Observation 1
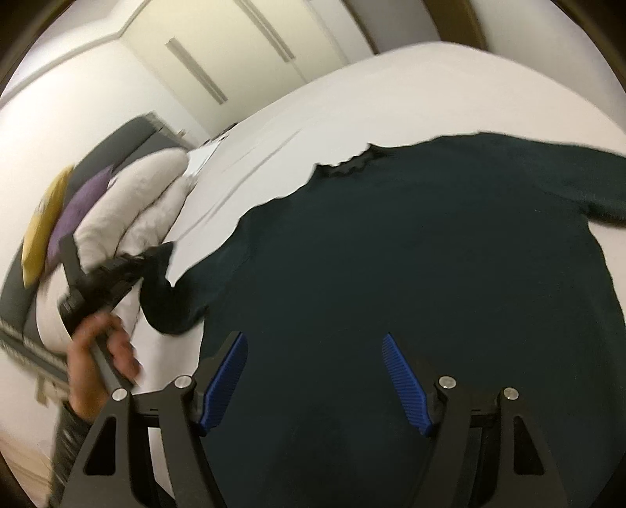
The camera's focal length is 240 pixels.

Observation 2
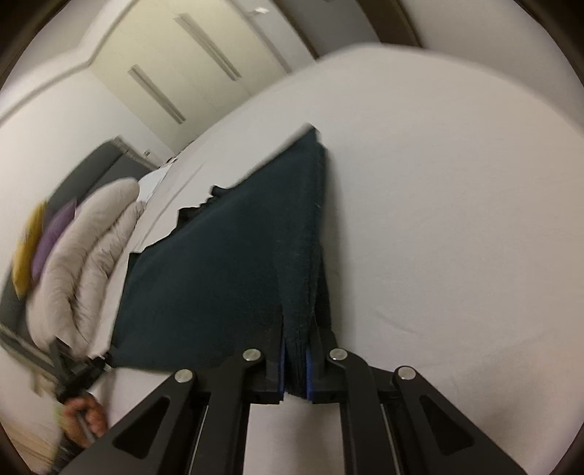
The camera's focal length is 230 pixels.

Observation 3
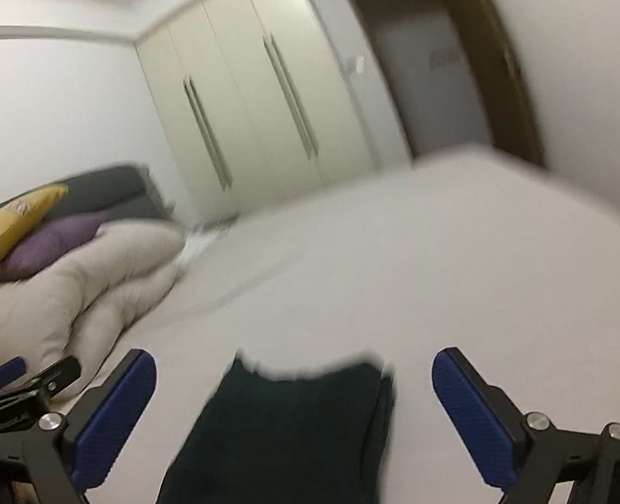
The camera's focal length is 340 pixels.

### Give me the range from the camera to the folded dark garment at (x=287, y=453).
30.0 cm

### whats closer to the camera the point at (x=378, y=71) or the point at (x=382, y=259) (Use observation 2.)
The point at (x=382, y=259)

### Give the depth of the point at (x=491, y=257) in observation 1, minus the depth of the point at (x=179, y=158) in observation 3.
-251.9 cm

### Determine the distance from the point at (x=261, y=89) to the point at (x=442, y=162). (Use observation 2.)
217.1 cm

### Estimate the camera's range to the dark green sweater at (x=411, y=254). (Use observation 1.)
19.8 cm

